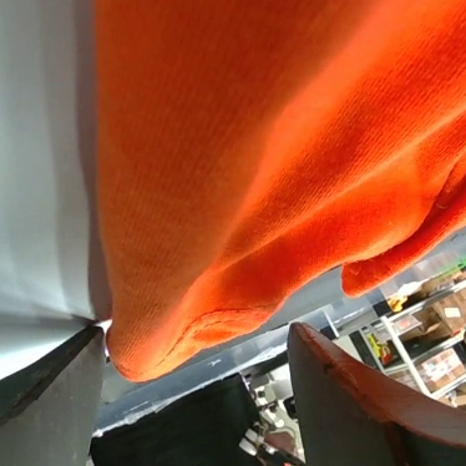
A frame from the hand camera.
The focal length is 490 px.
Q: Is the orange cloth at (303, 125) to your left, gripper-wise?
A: No.
